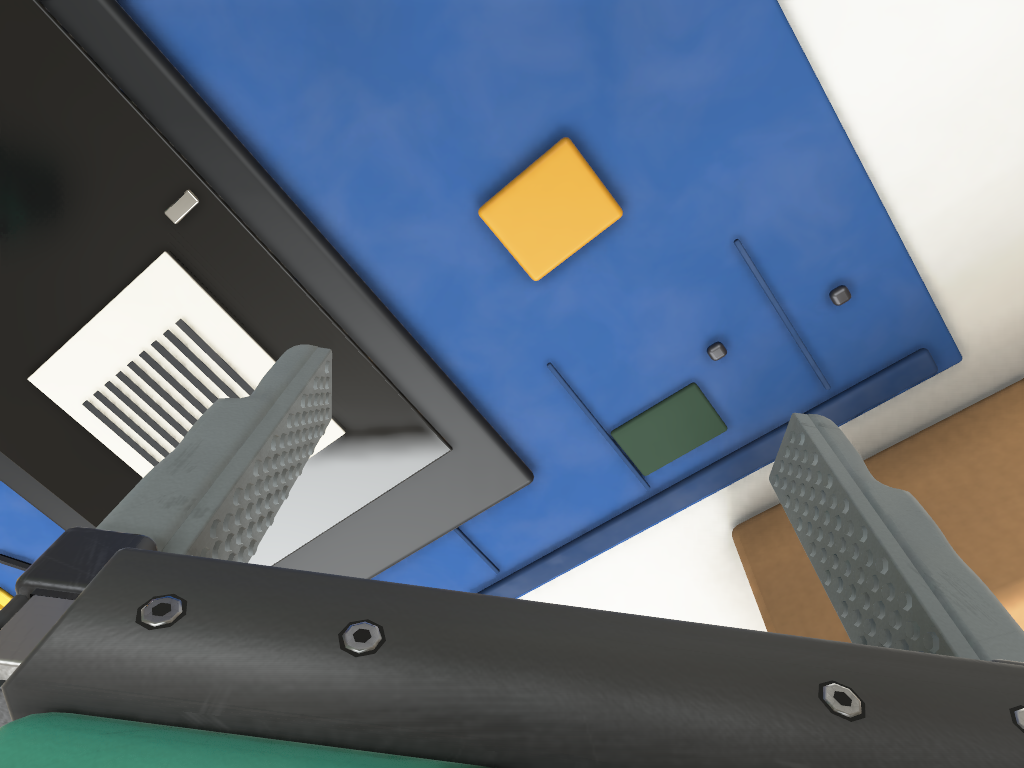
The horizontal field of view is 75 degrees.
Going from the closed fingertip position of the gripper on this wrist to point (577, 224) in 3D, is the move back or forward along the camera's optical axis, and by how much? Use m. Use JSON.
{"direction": "forward", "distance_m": 0.184}

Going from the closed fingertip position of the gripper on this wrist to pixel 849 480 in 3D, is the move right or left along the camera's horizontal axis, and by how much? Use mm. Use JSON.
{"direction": "right", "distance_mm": 57}

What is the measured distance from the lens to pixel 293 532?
0.445 m

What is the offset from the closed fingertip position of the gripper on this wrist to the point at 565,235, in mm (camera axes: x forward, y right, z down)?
(187, 17, -86)

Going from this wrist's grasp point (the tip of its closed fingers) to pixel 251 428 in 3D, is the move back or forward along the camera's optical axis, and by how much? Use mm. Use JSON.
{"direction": "back", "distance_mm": 41}

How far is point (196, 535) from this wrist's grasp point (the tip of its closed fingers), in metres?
0.089

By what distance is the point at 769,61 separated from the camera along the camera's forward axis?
1.041ft

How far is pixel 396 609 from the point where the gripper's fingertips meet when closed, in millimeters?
96

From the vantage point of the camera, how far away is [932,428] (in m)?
0.400

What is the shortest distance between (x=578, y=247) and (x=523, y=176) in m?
0.047

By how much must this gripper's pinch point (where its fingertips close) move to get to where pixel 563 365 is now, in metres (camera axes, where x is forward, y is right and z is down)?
(0.230, 0.019, -0.019)

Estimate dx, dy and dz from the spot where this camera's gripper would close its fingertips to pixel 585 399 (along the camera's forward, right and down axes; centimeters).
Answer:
(24.0, 3.3, 0.2)

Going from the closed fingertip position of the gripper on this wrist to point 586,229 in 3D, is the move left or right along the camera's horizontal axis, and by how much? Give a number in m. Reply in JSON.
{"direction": "right", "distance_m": 0.028}

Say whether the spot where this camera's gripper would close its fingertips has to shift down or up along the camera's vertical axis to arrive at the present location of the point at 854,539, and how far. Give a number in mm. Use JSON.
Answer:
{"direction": "down", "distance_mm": 22}

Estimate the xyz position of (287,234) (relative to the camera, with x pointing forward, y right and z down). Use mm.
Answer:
(356, -120, -80)

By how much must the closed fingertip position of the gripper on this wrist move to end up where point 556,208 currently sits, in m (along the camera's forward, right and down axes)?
(0.181, 0.012, -0.098)

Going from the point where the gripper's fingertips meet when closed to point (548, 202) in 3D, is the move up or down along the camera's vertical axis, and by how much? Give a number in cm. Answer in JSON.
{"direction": "up", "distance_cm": 10.1}

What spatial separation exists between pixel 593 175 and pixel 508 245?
0.056 m

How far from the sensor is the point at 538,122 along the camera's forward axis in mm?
334
